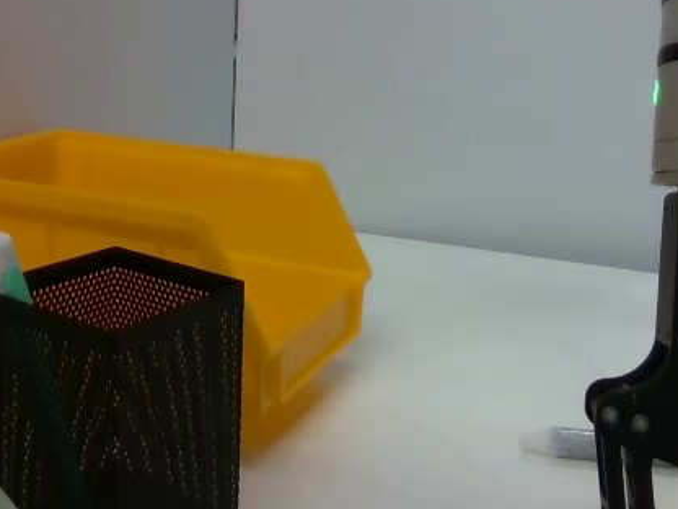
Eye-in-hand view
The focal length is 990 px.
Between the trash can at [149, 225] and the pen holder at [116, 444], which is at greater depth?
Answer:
the trash can
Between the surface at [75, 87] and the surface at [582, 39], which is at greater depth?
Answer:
the surface at [582, 39]
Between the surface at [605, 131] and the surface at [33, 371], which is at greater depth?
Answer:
the surface at [605, 131]
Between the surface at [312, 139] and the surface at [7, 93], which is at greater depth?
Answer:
the surface at [312, 139]
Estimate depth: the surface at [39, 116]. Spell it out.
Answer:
twenty-four inches
